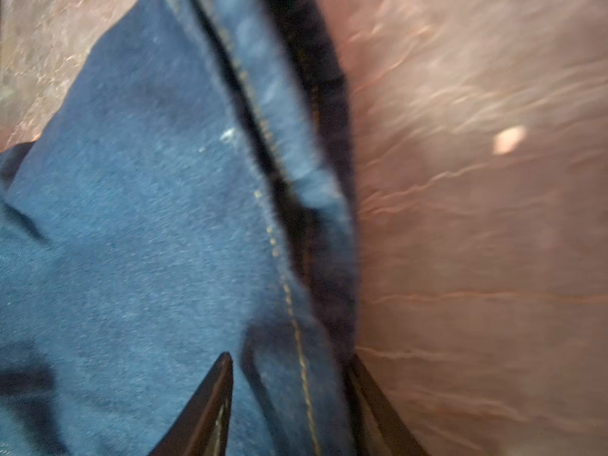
Operator: Need the farther of the spot at pixel (130, 198) and the spot at pixel (573, 199) from the camera.
Robot: the spot at pixel (130, 198)
Operator: Looking at this photo, what's the depth of the spot at pixel (490, 198)? I need it in millimetres. No need to be exact.
Robot: 83mm
Operator: Which is nearer to the camera, would you say: the spot at pixel (92, 303) or the spot at pixel (434, 225)?
Robot: the spot at pixel (434, 225)
